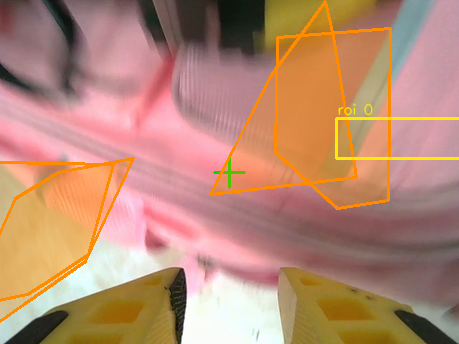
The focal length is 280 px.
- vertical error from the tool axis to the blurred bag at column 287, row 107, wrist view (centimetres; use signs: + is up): +4.5
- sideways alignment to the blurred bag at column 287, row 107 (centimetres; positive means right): +2.5
